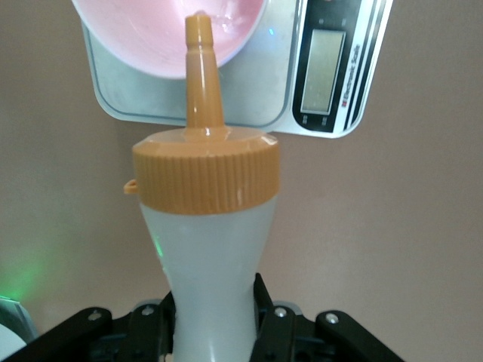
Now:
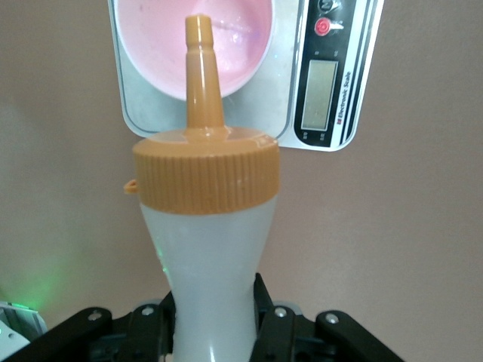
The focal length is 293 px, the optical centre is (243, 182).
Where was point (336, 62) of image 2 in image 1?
[343, 33]
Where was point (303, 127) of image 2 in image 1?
[302, 110]
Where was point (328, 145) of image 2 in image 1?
[331, 131]
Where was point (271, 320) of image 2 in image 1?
on the gripper
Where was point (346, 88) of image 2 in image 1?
[354, 65]
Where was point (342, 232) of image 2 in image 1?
[342, 225]
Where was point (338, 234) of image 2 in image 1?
[337, 226]
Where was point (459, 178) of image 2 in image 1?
[473, 168]
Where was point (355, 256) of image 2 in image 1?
[354, 249]
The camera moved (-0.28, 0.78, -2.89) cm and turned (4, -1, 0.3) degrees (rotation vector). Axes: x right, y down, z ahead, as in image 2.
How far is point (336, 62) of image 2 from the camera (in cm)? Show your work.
In image 1: (343, 33)
Lens distortion: small
Corrected for the turn = (343, 33) rotated by (-4, 1, -0.3) degrees = (345, 57)
Disparity in x = 345 - 336 = 9 px, too small to triangulate
Depth by eye ≈ 22.3 cm
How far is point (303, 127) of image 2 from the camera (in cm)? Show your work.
In image 1: (302, 110)
Lens distortion: small
Corrected for the turn = (302, 110) rotated by (-4, 1, -0.3) degrees = (306, 131)
Disparity in y = 131 - 127 = 4 px, too small to triangulate
Depth by eye ≈ 24.8 cm
